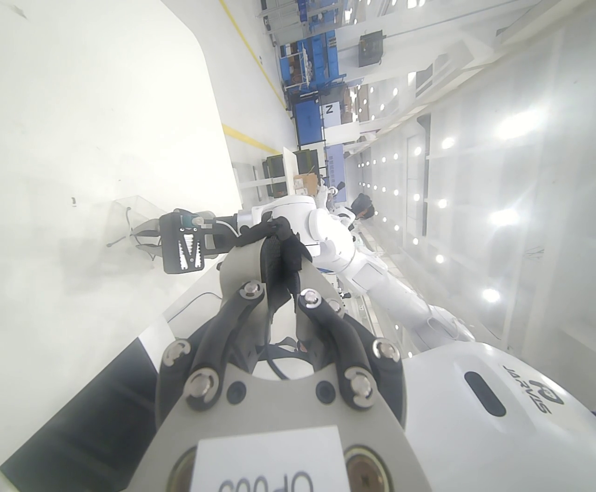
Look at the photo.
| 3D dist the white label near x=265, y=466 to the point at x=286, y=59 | 6.372 metres |
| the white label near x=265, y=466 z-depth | 0.046 metres |
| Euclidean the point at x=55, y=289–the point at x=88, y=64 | 0.309 metres |
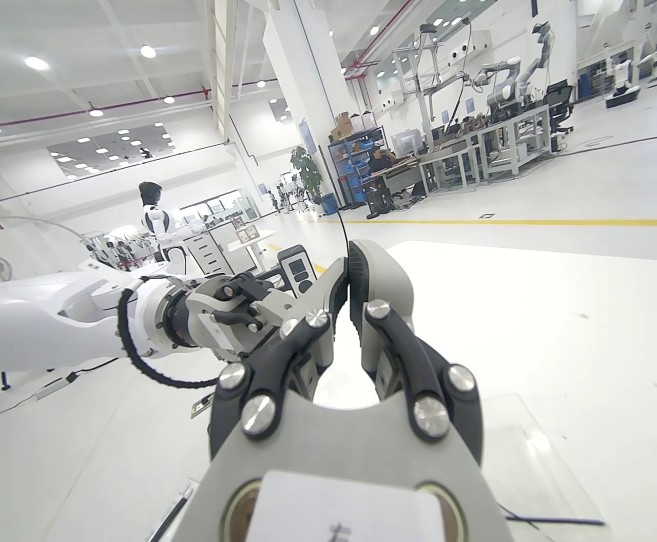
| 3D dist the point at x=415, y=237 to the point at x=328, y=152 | 2.879 metres |
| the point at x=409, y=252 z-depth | 0.696 metres |
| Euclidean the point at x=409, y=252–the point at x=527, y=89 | 4.287 metres |
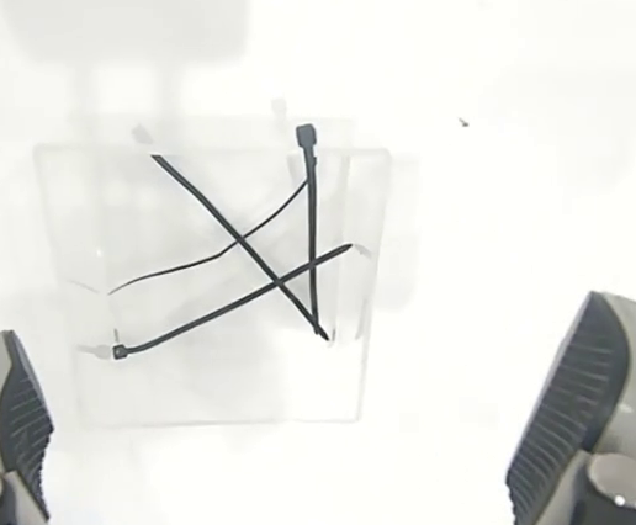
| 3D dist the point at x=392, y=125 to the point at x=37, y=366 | 0.163 metres |
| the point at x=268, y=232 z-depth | 0.198 metres |
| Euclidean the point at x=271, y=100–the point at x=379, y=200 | 0.051 metres |
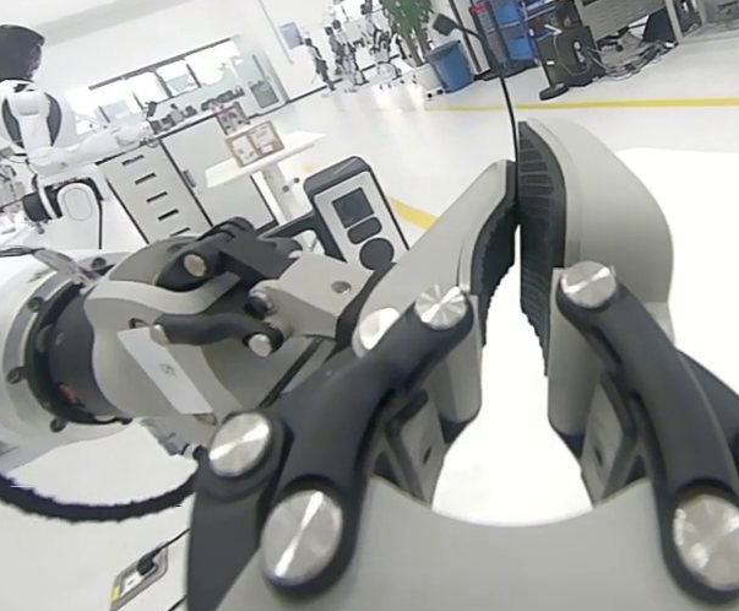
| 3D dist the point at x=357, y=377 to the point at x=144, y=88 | 7.380 metres |
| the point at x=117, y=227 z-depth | 3.677 metres |
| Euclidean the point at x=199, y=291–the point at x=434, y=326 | 0.160 metres |
